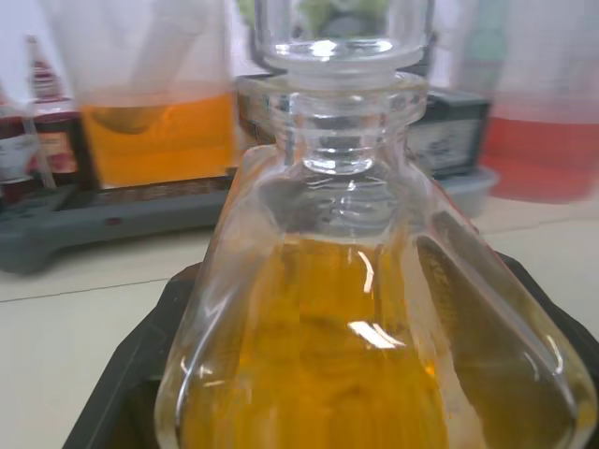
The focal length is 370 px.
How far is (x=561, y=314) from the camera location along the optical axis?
0.214 ft

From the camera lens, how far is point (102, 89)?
1.096 ft

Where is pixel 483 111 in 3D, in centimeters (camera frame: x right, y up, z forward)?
(15.4, 9.3, 30.6)

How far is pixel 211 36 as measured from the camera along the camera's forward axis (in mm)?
350

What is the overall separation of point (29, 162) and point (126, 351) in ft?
0.992

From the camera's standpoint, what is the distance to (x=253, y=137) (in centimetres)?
40.2

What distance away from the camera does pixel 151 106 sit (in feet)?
1.116

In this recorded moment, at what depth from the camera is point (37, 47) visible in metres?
0.282

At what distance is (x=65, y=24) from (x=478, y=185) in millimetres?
375

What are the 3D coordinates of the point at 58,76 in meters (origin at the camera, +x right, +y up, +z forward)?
(-0.195, 0.119, 0.294)

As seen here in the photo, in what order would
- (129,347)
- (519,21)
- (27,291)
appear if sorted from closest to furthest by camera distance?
1. (129,347)
2. (27,291)
3. (519,21)

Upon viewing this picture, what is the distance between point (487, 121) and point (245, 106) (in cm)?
23.6

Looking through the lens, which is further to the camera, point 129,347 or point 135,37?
point 135,37

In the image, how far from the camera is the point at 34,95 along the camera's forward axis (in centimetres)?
29.5

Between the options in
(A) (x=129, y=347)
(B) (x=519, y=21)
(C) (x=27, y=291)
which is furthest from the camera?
(B) (x=519, y=21)

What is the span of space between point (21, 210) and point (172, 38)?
0.615 feet

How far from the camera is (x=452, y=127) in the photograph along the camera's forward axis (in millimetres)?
298

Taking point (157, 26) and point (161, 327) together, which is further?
point (157, 26)

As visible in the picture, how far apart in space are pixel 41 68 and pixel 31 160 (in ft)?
0.239

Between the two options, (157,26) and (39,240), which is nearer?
(39,240)

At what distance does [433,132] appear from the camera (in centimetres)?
29.1

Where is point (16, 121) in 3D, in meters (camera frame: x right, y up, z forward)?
(-0.223, 0.081, 0.287)

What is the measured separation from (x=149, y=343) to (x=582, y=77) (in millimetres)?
369
